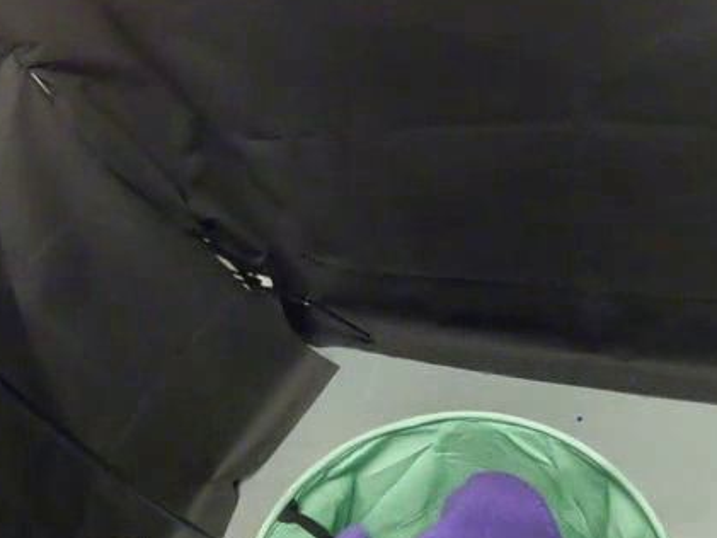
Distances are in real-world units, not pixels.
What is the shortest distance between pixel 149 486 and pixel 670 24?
123.4cm

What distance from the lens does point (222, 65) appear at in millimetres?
771

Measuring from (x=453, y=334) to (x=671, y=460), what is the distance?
18.48 inches

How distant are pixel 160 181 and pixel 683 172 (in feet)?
2.874

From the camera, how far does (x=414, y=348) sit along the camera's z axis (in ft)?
3.449

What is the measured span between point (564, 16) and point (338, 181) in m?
0.447

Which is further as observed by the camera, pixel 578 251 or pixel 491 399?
pixel 491 399

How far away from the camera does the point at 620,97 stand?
0.562 metres

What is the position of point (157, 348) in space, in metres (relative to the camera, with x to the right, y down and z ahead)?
(-0.393, 0.156, 1.007)

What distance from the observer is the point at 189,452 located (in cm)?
105.2

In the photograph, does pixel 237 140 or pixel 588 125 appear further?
pixel 237 140

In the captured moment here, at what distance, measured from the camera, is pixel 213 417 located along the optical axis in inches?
42.48

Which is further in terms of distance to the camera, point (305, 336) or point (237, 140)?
point (305, 336)

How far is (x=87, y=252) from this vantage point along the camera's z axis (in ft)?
3.044

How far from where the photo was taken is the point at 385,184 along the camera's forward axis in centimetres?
81.8

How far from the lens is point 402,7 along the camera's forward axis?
585 mm

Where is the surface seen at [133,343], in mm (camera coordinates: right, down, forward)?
(-432, 139, 979)

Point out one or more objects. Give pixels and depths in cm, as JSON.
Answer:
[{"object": "green hamper", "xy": [440, 475], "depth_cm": 47.7}]
